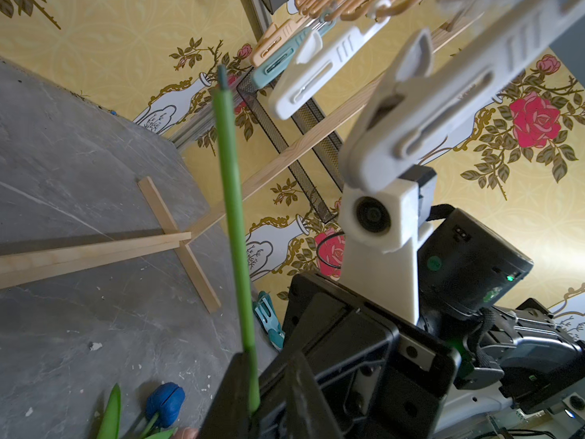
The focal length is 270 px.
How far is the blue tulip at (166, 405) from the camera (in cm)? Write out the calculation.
True size ≈ 3.6 cm
Opposite edges: (147, 398), (179, 410)
Apparent size = √((179 - 147)² + (410 - 398)²) = 34 px
Distance from the camera = focal length × true size / apparent size = 270 × 3.6 / 34 = 28.6 cm
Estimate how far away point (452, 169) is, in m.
0.709
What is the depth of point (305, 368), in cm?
8.1
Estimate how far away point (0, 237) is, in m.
0.254
